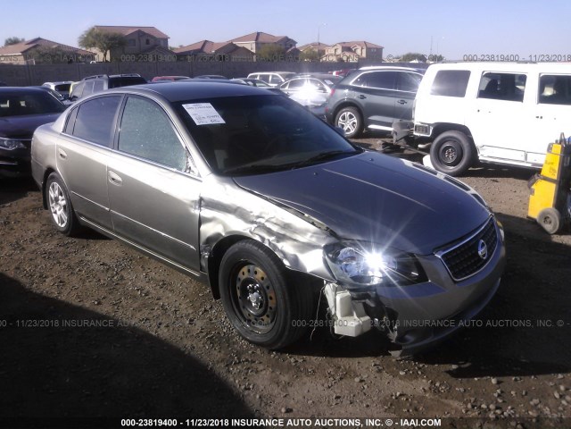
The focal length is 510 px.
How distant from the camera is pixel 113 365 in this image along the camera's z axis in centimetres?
330

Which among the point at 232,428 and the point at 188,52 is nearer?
the point at 232,428

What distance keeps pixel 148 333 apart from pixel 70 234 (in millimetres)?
2381

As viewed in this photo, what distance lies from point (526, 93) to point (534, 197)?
239 centimetres

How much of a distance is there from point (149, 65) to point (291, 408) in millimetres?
36886

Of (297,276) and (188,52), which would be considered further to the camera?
(188,52)

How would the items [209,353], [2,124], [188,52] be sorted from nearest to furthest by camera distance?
[209,353], [2,124], [188,52]

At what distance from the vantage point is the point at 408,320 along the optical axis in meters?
2.87

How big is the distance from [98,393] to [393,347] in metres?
1.76

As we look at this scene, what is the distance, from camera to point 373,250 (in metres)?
2.93

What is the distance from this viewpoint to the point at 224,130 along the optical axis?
157 inches

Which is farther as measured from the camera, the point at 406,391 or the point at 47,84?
the point at 47,84

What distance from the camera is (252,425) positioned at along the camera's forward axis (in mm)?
2768

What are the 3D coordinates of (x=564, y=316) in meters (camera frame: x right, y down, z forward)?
(2.06, 0.75, 3.78)

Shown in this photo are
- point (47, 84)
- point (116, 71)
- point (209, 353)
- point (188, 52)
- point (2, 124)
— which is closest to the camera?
point (209, 353)

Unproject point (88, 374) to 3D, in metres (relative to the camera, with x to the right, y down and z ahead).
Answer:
(-1.23, 1.00, 3.19)

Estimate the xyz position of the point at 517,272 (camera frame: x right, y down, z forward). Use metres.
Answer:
(2.05, 0.51, 4.55)

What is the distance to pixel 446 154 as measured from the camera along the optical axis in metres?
8.55

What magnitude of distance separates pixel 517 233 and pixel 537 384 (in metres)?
2.86

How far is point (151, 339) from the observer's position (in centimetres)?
361

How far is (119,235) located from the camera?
455 cm

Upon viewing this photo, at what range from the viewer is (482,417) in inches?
109

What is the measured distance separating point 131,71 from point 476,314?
121 ft
